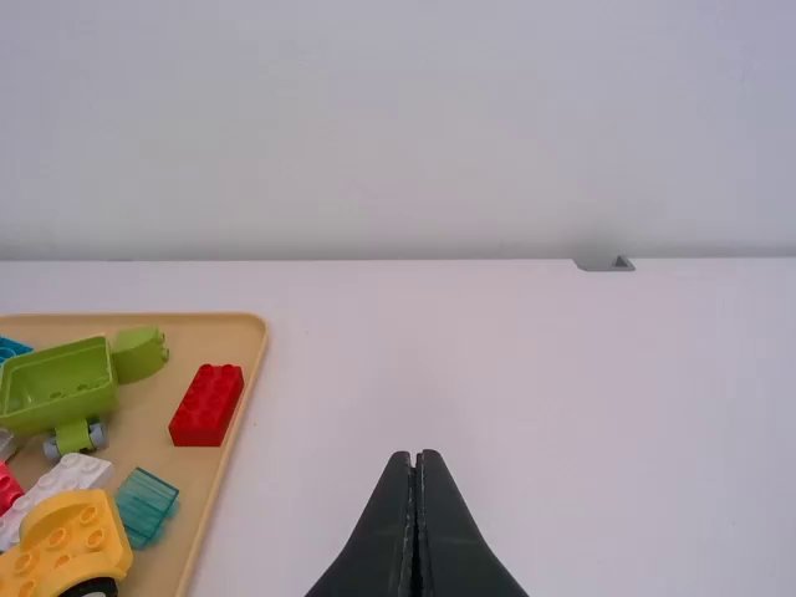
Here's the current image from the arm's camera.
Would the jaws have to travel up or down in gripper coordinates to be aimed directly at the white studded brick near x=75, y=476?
Down.
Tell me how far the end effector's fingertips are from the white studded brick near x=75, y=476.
298 millimeters.
